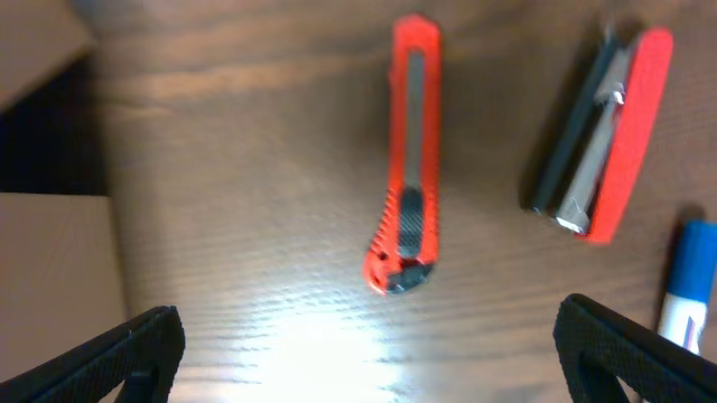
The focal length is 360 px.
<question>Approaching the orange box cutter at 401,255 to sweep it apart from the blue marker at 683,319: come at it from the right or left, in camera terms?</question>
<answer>right</answer>
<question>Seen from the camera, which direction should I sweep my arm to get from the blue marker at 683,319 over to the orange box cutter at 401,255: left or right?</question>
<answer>left</answer>
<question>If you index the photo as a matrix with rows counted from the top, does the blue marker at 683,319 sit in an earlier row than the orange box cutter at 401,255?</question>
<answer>no</answer>
